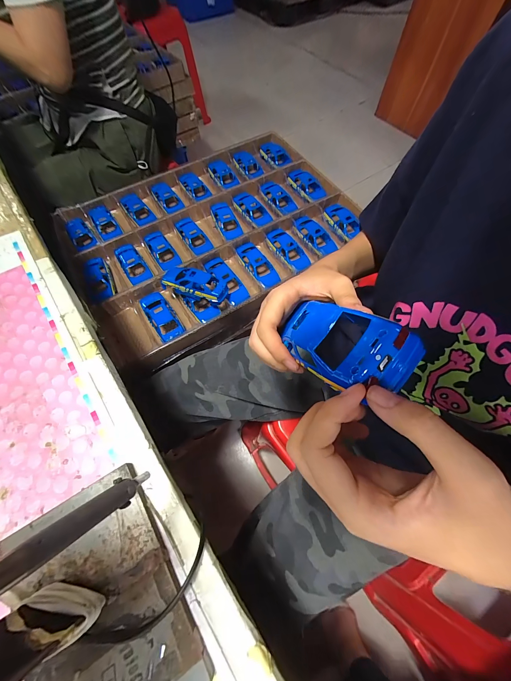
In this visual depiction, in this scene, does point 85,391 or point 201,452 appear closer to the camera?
point 85,391

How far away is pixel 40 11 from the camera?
1.429 feet

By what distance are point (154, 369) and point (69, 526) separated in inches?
16.08

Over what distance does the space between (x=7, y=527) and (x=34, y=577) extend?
1.88 inches

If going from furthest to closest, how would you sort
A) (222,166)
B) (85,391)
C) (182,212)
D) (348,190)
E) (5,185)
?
1. (348,190)
2. (222,166)
3. (182,212)
4. (5,185)
5. (85,391)

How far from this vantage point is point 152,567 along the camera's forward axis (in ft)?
0.616

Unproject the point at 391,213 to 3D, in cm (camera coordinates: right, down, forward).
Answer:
(14.6, -13.7, 28.3)

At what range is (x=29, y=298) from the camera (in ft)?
0.962

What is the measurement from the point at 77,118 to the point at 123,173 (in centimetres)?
13.5

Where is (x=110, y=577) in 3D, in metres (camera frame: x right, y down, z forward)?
(-0.103, 0.168, 0.186)

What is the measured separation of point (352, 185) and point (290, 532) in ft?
5.486

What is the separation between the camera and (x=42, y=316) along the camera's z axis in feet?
0.933

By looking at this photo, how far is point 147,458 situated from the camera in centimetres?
23.0

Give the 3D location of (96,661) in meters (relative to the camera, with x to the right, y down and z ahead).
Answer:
(-0.102, 0.205, 0.168)

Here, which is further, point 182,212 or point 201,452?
point 201,452

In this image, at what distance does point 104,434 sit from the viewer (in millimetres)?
236

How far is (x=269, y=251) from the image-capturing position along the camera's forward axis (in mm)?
614

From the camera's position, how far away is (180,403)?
1.515 ft

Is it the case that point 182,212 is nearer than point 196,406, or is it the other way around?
point 196,406

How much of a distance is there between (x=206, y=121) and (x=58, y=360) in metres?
2.086

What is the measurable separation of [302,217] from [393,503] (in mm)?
636

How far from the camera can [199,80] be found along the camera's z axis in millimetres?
1598

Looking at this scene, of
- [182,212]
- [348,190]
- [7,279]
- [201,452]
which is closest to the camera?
[7,279]
